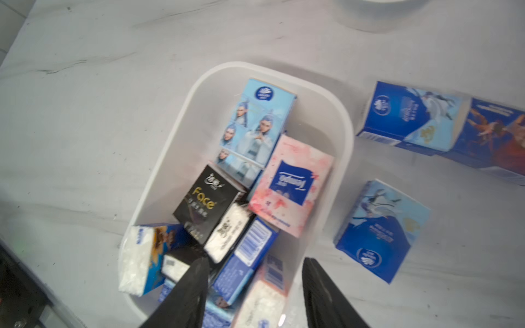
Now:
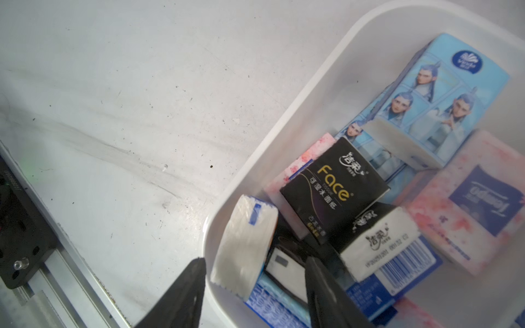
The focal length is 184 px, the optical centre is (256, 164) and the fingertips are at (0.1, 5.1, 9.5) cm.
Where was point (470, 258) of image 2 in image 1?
[290, 225]
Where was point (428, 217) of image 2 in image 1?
[260, 204]
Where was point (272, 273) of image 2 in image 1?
[165, 273]
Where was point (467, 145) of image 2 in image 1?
[276, 148]
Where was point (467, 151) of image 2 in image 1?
[275, 152]
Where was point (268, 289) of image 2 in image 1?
[168, 284]
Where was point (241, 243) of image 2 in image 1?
[130, 258]
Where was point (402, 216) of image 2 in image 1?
[236, 209]
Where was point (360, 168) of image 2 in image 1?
[219, 183]
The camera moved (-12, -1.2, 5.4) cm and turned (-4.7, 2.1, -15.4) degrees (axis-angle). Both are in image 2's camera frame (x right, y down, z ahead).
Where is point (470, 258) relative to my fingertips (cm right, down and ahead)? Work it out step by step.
In image 1: (290, 225)
Lens distortion: small
Corrected for the turn = (290, 225) rotated by (4.7, -2.1, 15.4) degrees = (268, 214)
Shift in x = 268 - 470 = -202 px
Pixels from centre = 268 - 256 = 12 px
Depth = (focal length × move right - pixels from centre × move ahead) / shift = (184 × (-12) - 12 × 5.4) / (-202) = (-2208 - 64.8) / (-202) = -2272.8 / (-202) = 11.3 cm
Right of the camera ≈ 13.3 cm
Down from the camera ≈ 5.4 cm
Offset = (right, down, depth) - fingertips = (13.3, 5.4, 11.3) - (0.1, 5.1, 9.5) = (13.2, 0.3, 1.8) cm
Between the fingers? no
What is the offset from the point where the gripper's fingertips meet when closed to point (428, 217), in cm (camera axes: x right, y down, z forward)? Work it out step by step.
In image 1: (260, 204)
Lens distortion: small
Corrected for the turn = (260, 204) rotated by (4.7, -2.1, 15.4) degrees = (245, 187)
Shift in x = 245 - 428 = -183 px
Pixels from centre = 245 - 256 = -11 px
Depth = (focal length × move right - pixels from centre × move ahead) / shift = (184 × (-12) - (-11) × 5.4) / (-183) = (-2208 - (-59.4)) / (-183) = -2148.6 / (-183) = 11.7 cm
Right of the camera ≈ 11.1 cm
Down from the camera ≈ 3.2 cm
Offset = (right, down, depth) - fingertips = (11.1, 3.2, 11.7) - (0.1, 5.1, 9.5) = (11.0, -1.9, 2.2) cm
Between the fingers? no
